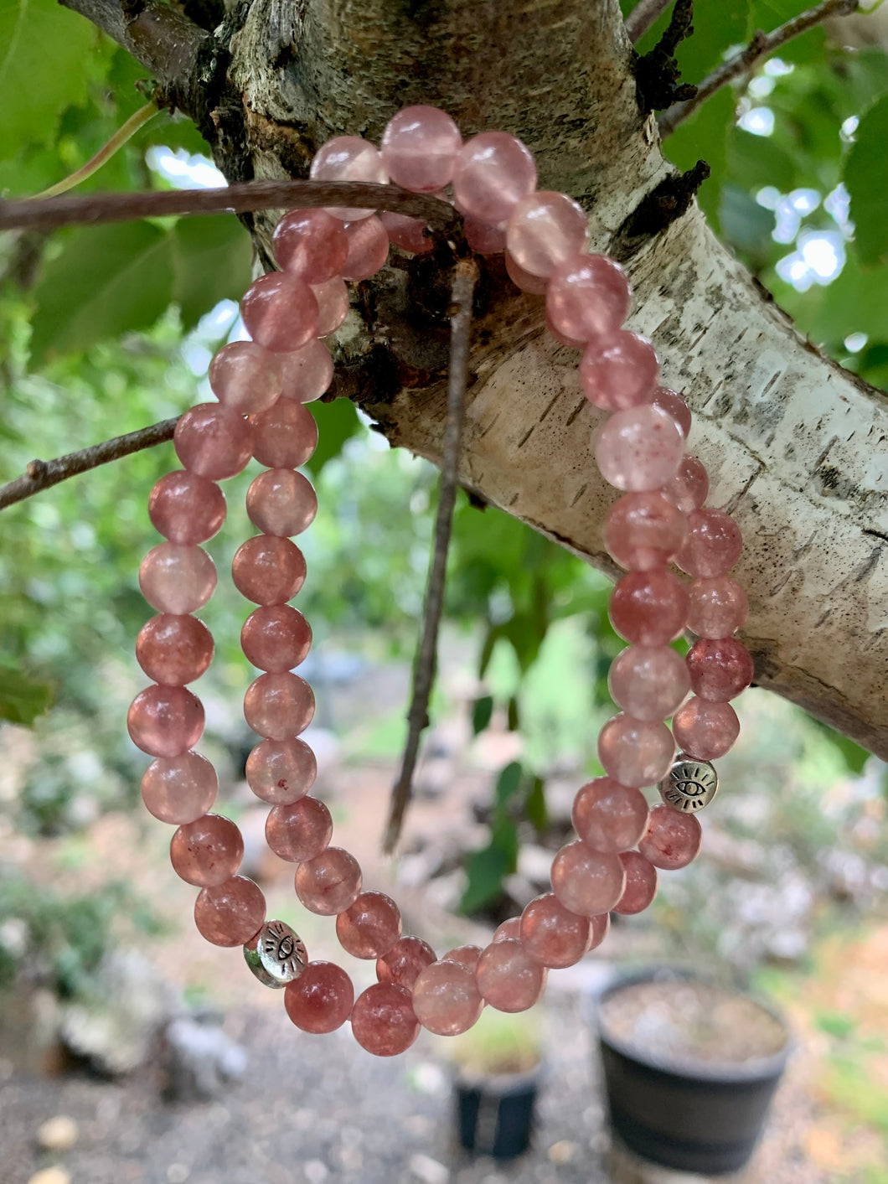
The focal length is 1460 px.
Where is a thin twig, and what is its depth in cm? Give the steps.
Position in the image: (441, 544)
Opposite edges: (389, 851), (469, 260)
Size in the image = √((469 − 389)² + (851 − 260)²) = 596 px
Physical size ≈ 4.1 cm
Depth = focal length × physical size / size in the image = 1460 × 4.1 / 596 = 10.0 cm
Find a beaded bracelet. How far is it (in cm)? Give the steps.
Position in the image: (284, 633)
Opposite edges: (398, 1052), (447, 121)
Size in the image = √((447 − 398)² + (1052 − 121)²) = 932 px
Physical size ≈ 8.1 cm
Depth = focal length × physical size / size in the image = 1460 × 8.1 / 932 = 12.7 cm
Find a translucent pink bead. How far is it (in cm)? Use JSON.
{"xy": [493, 177], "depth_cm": 10.9}
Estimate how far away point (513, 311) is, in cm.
12.2
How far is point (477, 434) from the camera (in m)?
0.127
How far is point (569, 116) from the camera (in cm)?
11.4
